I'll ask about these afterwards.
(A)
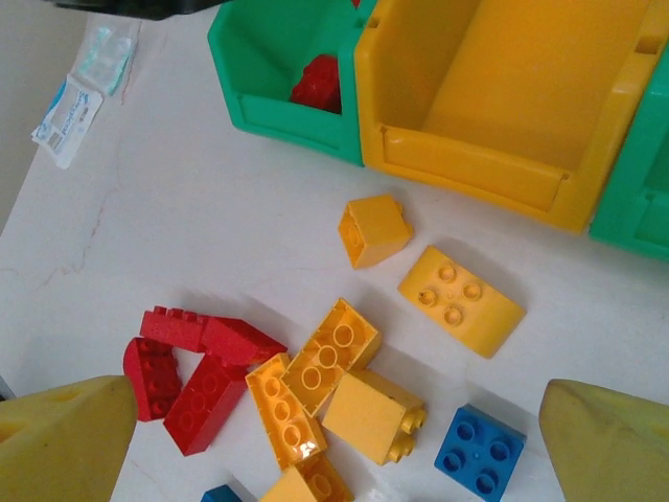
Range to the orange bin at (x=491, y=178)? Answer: About 194 mm
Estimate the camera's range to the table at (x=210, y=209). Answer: About 344 mm
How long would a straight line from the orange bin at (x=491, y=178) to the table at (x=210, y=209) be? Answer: About 232 mm
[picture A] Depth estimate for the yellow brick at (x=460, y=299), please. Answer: About 210 mm
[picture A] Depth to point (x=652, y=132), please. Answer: About 140 mm
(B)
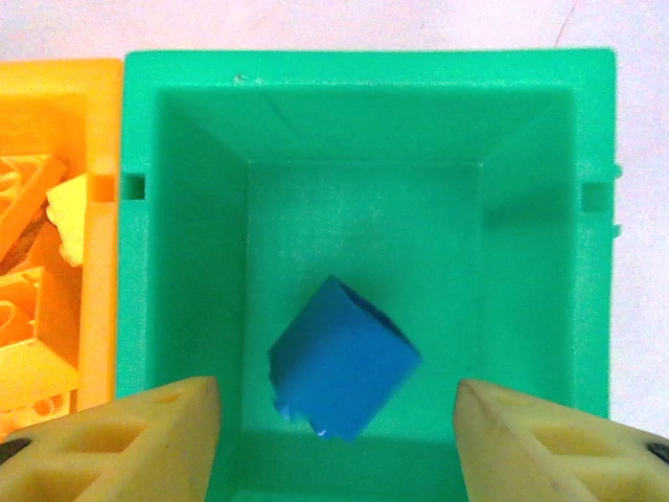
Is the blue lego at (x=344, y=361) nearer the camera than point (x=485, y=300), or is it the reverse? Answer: The blue lego at (x=344, y=361)
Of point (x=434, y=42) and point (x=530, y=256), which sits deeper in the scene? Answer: Point (x=434, y=42)
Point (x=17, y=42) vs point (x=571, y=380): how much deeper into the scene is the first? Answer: About 98 mm
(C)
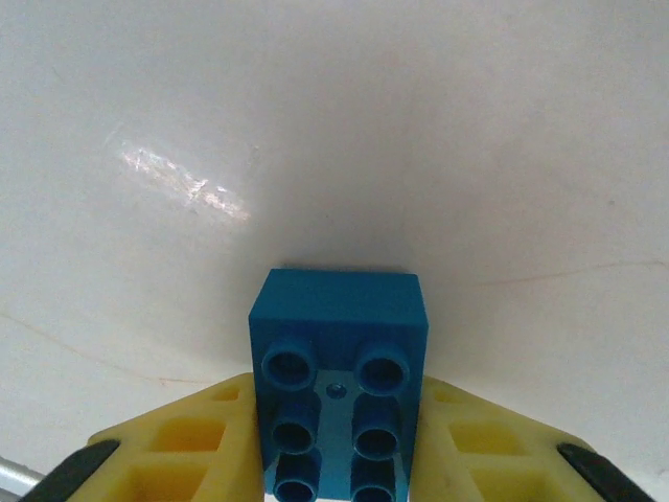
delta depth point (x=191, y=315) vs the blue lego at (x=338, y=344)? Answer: About 25 mm
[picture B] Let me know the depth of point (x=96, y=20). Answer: About 190 mm
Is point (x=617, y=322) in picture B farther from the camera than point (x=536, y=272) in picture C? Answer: Yes
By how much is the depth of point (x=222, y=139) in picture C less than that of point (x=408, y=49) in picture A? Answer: 134 mm
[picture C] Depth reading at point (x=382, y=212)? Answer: About 86 mm
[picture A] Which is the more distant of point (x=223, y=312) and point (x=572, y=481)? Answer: Point (x=223, y=312)
